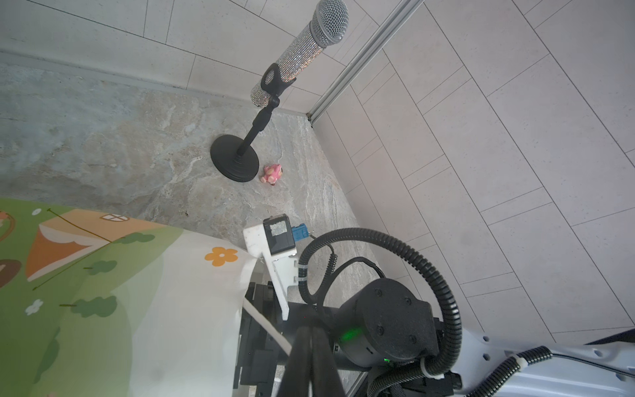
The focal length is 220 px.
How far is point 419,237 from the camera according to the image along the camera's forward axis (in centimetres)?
70.3

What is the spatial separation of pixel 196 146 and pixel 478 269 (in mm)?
784

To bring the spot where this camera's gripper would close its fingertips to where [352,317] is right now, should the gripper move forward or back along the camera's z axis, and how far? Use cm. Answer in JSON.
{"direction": "forward", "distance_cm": 9.0}

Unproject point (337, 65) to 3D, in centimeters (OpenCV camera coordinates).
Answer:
(9.7, -43.7, 70.5)

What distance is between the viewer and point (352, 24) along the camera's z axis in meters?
0.598

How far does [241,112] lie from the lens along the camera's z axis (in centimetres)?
60.8

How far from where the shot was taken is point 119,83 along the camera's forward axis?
0.424 metres

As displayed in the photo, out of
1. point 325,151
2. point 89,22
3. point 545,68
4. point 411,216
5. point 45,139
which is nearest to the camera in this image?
point 45,139

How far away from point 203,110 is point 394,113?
547 mm

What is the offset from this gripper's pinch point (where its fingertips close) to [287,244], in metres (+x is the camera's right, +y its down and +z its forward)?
(-0.018, -0.022, 0.113)

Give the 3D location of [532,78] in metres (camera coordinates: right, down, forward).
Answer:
(0.501, -0.275, 0.490)

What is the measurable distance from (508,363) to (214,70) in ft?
2.301

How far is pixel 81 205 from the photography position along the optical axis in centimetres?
31.4

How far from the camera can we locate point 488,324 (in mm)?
623

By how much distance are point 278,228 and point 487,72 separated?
0.659 m

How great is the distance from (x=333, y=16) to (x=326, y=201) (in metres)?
0.445

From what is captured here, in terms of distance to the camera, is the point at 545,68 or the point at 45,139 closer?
the point at 45,139

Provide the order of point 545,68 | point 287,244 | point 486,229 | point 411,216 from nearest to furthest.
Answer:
point 287,244, point 545,68, point 486,229, point 411,216

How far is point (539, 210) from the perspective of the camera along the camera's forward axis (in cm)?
52.0

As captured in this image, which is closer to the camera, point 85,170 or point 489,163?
point 85,170

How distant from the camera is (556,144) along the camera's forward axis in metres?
0.486

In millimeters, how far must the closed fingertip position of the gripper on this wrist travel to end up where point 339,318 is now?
125

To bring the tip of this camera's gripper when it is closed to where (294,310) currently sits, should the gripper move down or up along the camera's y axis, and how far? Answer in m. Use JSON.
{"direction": "down", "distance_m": 0.043}

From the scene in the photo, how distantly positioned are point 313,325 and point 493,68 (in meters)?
0.684

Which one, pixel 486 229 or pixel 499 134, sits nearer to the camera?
pixel 499 134

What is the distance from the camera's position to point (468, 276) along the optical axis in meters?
0.637

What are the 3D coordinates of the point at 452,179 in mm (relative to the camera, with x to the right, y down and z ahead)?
(410, -83, 622)
